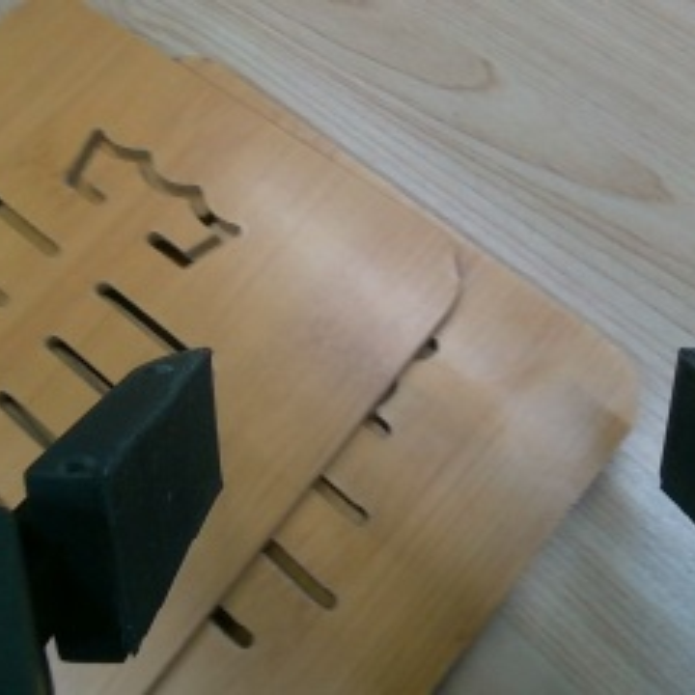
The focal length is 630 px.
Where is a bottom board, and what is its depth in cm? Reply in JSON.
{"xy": [502, 421], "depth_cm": 12.3}
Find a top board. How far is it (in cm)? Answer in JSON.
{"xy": [68, 291], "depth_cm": 13.8}
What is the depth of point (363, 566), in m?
0.117
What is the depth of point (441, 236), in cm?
13.6
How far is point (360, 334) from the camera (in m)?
0.130
